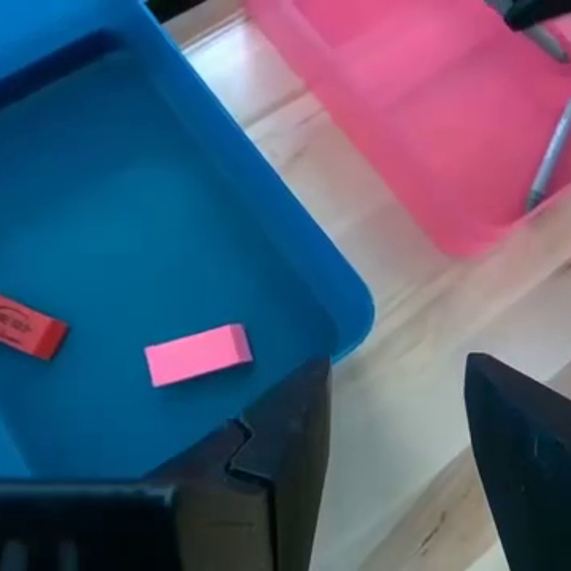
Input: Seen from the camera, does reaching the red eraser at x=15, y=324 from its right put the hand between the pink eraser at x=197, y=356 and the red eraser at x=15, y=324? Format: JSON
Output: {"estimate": "yes"}
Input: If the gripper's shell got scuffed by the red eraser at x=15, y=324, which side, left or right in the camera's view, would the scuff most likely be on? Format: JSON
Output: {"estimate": "left"}
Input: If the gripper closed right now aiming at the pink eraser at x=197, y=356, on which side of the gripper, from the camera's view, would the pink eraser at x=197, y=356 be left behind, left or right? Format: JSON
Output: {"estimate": "left"}
